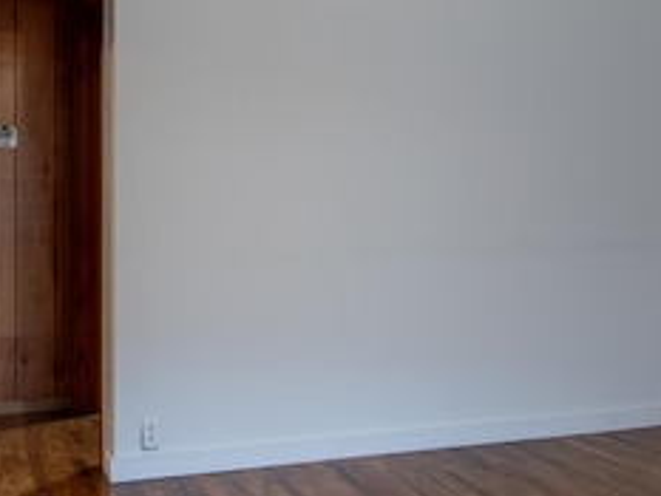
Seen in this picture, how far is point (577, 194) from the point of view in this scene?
4.23m

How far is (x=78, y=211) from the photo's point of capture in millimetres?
4302

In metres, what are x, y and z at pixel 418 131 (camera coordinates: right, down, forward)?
(0.39, -0.57, 3.80)

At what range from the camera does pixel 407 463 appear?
3765 mm

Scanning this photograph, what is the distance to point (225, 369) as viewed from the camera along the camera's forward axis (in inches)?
137

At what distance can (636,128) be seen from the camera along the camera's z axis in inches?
172

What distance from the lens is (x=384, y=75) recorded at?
3695 millimetres

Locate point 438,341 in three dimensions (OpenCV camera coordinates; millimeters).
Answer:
(475, 425, 3950)

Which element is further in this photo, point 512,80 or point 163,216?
point 512,80

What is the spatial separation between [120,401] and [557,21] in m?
2.80

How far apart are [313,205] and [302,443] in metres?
1.07

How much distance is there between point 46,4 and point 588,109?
294 centimetres

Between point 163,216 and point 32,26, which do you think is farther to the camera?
point 32,26

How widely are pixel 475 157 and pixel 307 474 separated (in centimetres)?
168

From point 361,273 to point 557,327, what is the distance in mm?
1137

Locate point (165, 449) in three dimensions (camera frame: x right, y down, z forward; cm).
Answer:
(-73, 85, 339)

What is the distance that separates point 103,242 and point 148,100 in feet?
2.15

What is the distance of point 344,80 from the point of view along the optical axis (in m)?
3.61

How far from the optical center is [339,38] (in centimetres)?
357

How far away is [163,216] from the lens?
330 centimetres
